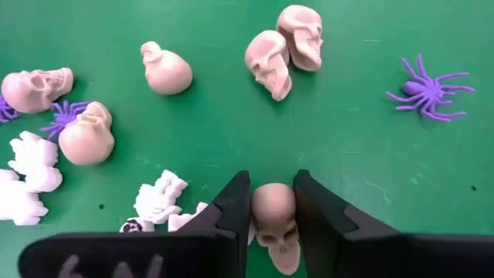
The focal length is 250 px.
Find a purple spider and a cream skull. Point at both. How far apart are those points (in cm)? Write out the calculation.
Purple spider: at (426, 91), depth ≈ 10.3 cm
Cream skull: at (32, 89), depth ≈ 9.8 cm
Offset across the image ≈ 15.9 cm
Depth offset = 10.3 - 9.8 = 0.5 cm
Total distance = √(offset across the image² + depth offset²) = √(15.9² + 0.5²) = 15.9 cm
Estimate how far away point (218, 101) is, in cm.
10.6
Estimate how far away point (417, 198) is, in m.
0.10
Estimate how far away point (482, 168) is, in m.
0.10
